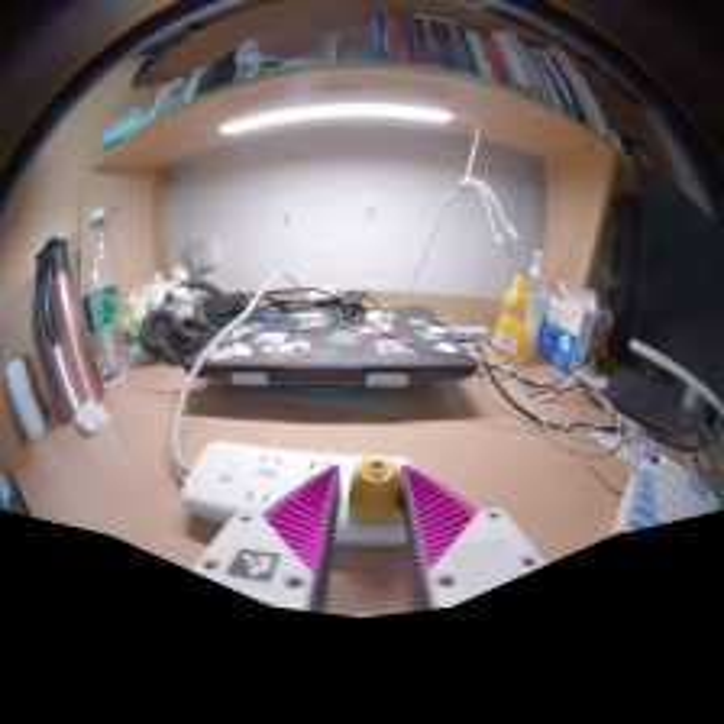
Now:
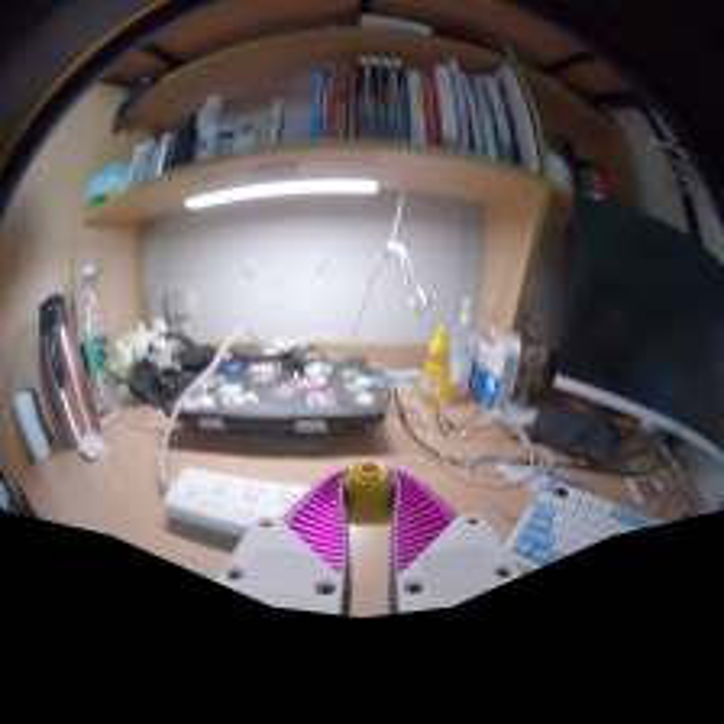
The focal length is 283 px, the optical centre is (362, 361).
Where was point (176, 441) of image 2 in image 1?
[198, 404]
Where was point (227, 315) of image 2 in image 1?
[259, 264]
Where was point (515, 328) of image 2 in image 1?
[588, 286]
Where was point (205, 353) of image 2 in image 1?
[235, 301]
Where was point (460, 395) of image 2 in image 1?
[529, 356]
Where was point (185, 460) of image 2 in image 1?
[212, 429]
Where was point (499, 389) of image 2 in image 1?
[574, 350]
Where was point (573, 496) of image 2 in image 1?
[663, 464]
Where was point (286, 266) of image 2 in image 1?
[328, 210]
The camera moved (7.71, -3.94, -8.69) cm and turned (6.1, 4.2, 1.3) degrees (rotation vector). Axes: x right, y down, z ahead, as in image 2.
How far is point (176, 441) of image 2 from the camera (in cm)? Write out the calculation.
Match in image 1: (198, 404)
Lens distortion: too large to triangulate
Depth: about 38.0 cm
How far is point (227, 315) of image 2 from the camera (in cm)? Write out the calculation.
Match in image 1: (259, 264)
Lens distortion: too large to triangulate
Depth: about 78.6 cm
